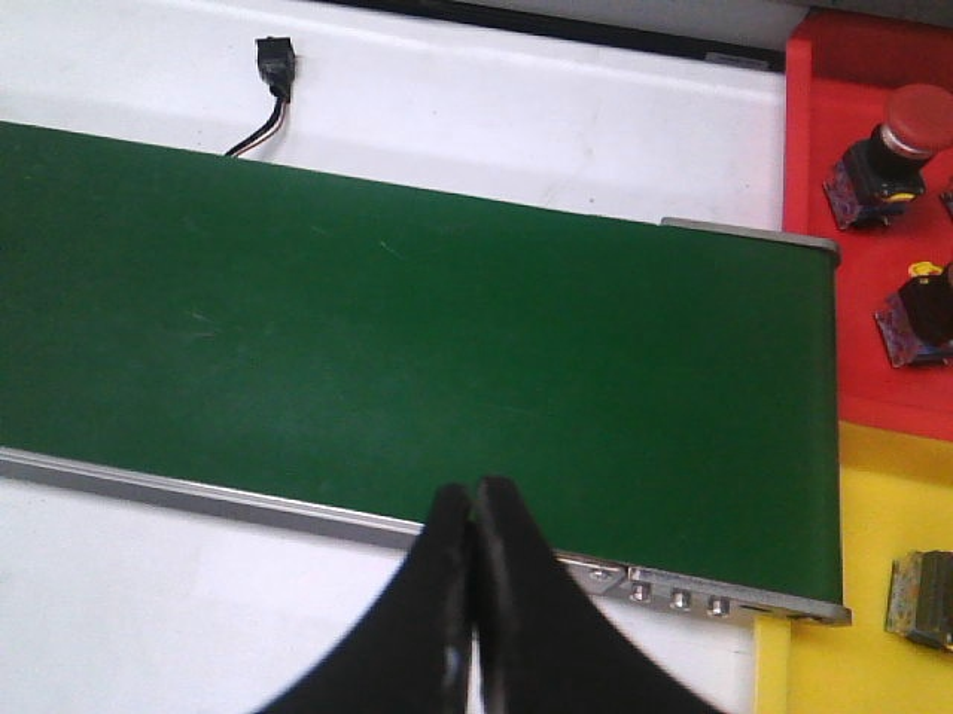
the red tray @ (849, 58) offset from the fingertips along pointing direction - 14.4 inches
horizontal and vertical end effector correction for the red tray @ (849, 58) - Right 8.5 inches; up 2.9 inches
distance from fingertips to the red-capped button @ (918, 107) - 13.1 inches
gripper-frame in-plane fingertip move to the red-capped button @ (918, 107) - Right 7.9 inches; up 2.0 inches
